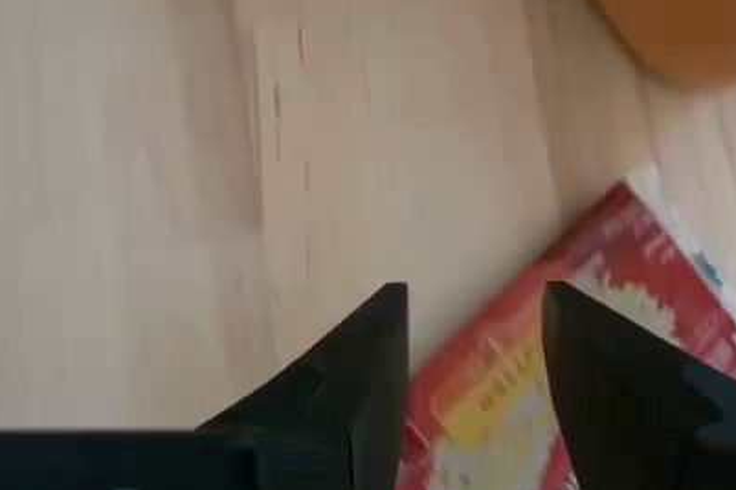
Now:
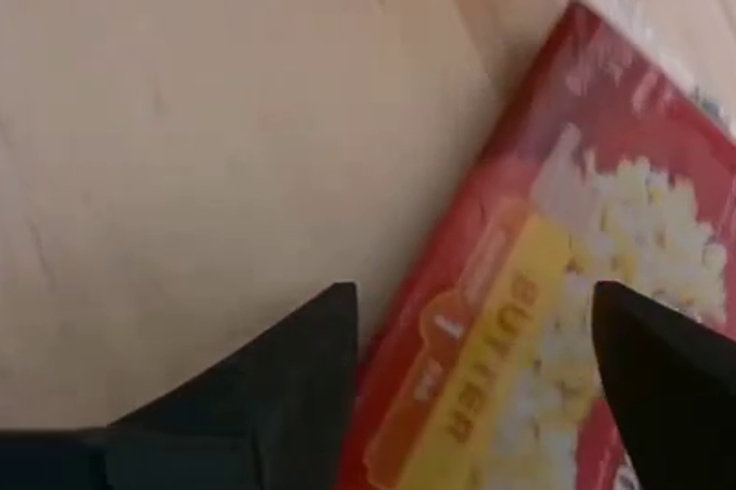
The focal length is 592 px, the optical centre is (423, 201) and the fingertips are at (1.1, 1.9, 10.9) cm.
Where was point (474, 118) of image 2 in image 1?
[539, 237]
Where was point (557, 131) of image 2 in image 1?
[589, 256]
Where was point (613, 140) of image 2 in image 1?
[625, 271]
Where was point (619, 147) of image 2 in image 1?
[628, 276]
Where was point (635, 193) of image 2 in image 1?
[632, 306]
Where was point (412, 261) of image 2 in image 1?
[478, 312]
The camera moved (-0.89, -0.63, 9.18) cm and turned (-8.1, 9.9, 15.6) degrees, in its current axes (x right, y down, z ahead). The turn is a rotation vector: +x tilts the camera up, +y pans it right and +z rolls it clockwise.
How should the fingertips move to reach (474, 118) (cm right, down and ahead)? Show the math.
In image 1: (539, 237)
Lens distortion: small
With the camera's turn undone = (539, 237) rotated by (8.1, -9.9, -15.6) degrees = (431, 136)
Parallax in x = 431 - 474 = -43 px
Pixels from centre = 431 - 423 = 8 px
Depth = (focal length * move right - pixels from centre * move ahead) / parallax = (592 * (-0.89) - 8 * 9.18) / (-43) = (-526.88 - 73.44) / (-43) = -600.32 / (-43) = 14.0 cm
Right of the camera = (x - centre x) * depth / focal length = (474 - 423) * 14.0 / 592 = 1.2 cm
Down from the camera = (y - centre y) * depth / focal length = (118 - 201) * 14.0 / 592 = -2.0 cm
Offset = (right, down, depth) - fingertips = (1.2, -2.0, 14.0) - (1.1, 1.9, 10.9) = (0.1, -3.9, 3.1) cm
Would the fingertips close on that exact spot? no
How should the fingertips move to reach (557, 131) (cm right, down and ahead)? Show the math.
In image 1: (589, 256)
Lens distortion: small
With the camera's turn undone = (589, 256) rotated by (8.1, -9.9, -15.6) degrees = (481, 141)
Parallax in x = 481 - 557 = -76 px
Pixels from centre = 481 - 423 = 58 px
Depth = (focal length * move right - pixels from centre * move ahead) / parallax = (592 * (-0.89) - 58 * 9.18) / (-76) = (-526.88 - 532.44) / (-76) = -1059.32 / (-76) = 13.9 cm
Right of the camera = (x - centre x) * depth / focal length = (557 - 423) * 13.9 / 592 = 3.1 cm
Down from the camera = (y - centre y) * depth / focal length = (131 - 201) * 13.9 / 592 = -1.6 cm
Offset = (right, down, depth) - fingertips = (3.1, -1.6, 13.9) - (1.1, 1.9, 10.9) = (2.0, -3.5, 3.0) cm
Would the fingertips close on that exact spot? no
